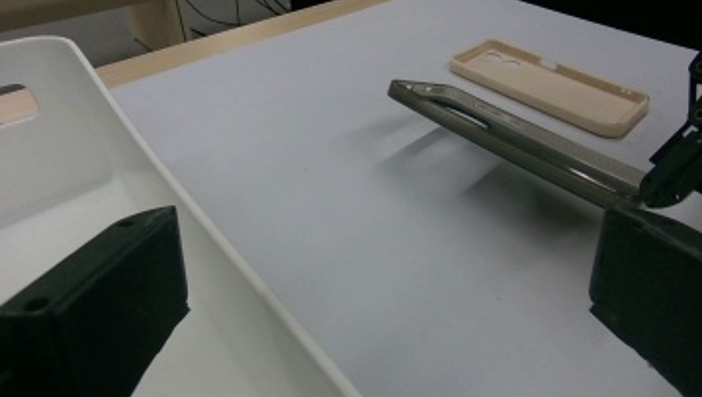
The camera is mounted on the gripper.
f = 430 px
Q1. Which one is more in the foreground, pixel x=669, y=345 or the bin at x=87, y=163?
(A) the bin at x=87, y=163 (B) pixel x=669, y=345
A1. (B) pixel x=669, y=345

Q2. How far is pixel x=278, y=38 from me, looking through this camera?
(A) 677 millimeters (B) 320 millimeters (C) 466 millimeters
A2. (C) 466 millimeters

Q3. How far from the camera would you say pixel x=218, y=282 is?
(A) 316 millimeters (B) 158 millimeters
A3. (B) 158 millimeters

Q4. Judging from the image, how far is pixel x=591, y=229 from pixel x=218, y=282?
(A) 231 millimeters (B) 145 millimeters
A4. (A) 231 millimeters

